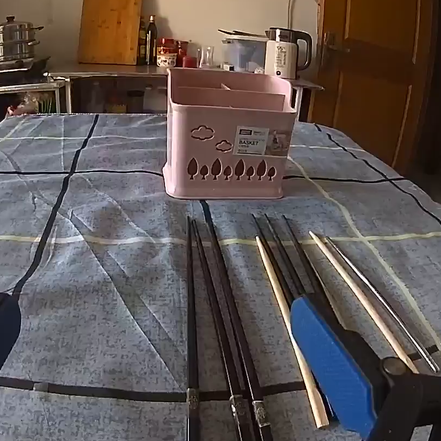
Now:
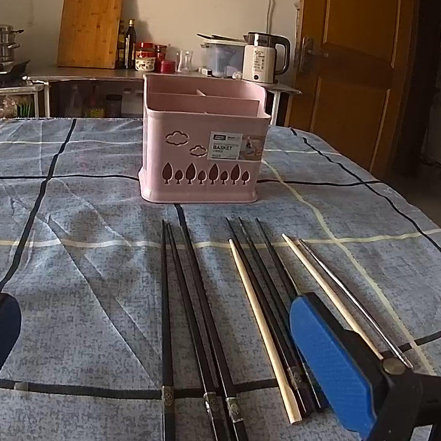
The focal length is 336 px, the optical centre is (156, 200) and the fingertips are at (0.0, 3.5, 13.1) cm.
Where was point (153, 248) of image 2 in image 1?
[178, 245]
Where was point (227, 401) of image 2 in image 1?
[254, 404]
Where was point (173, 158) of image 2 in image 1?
[198, 153]
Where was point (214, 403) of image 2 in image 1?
[240, 407]
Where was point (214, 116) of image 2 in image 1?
[239, 110]
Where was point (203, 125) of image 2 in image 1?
[229, 119]
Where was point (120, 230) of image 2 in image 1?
[144, 226]
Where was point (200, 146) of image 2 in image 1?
[226, 141]
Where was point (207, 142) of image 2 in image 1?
[232, 137]
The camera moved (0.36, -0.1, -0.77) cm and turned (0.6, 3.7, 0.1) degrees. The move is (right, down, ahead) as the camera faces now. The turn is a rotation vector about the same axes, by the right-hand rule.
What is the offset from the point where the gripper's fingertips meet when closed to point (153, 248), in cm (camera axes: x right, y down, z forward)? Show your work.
Same point in image 1: (178, 245)
Lens distortion: small
With the camera's turn undone = (178, 245) rotated by (-0.6, -3.7, -0.1) degrees = (156, 248)
Disparity in x = 156 - 153 = 3 px, too small to triangulate
Depth ≈ 31.3 cm
Right of the camera = (x - centre x) · depth / focal length = (153 - 156) · 31.3 / 336 = -0.3 cm
Down from the camera = (y - centre y) · depth / focal length = (248 - 200) · 31.3 / 336 = 4.5 cm
From the fingertips = (right, down, depth) - fingertips = (-0.3, 4.5, 31.3) - (0.0, 3.5, 13.1) = (-0.3, 1.0, 18.2) cm
Between the fingers? no
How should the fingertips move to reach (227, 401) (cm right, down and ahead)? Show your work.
Same point in image 1: (254, 404)
Lens distortion: too large to triangulate
Depth ≈ 17.0 cm
Right of the camera ≈ 4.2 cm
Down from the camera ≈ 12.0 cm
From the fingertips = (right, down, depth) - fingertips = (4.2, 12.0, 17.0) - (0.0, 3.5, 13.1) = (4.2, 8.5, 3.9) cm
Between the fingers? no
